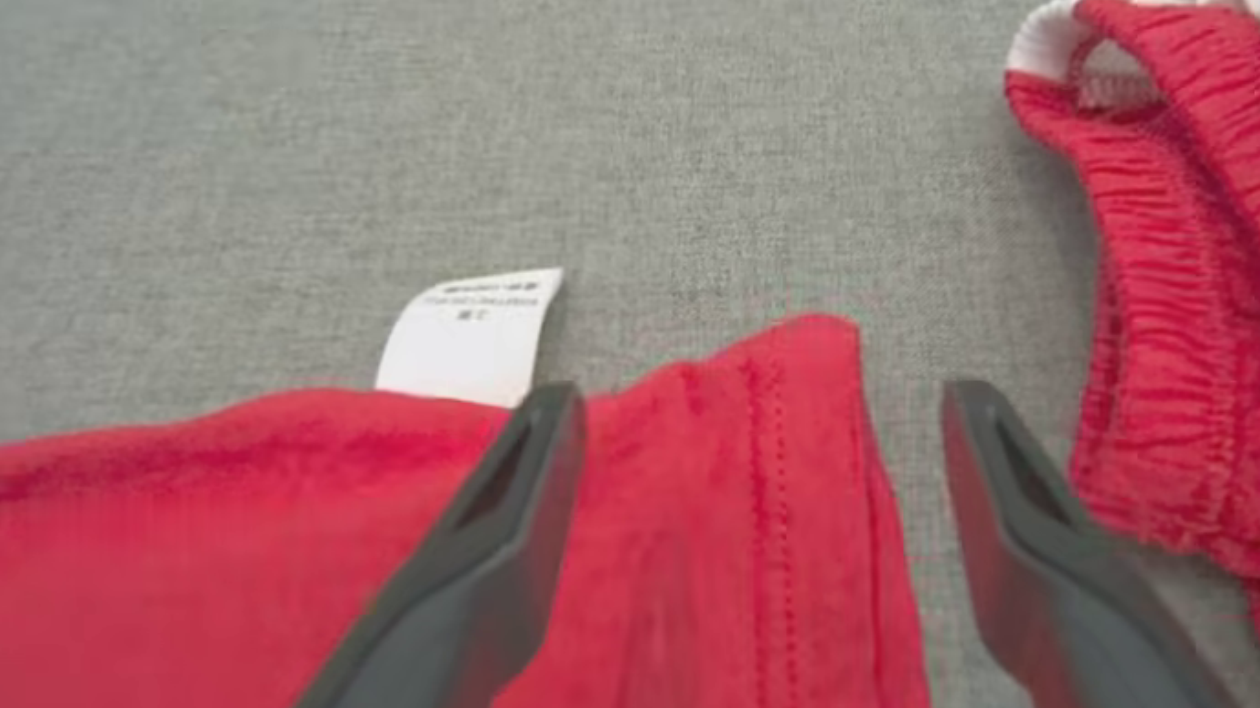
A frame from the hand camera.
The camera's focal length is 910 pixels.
need width of the white label at (463,343) -> 2.6cm
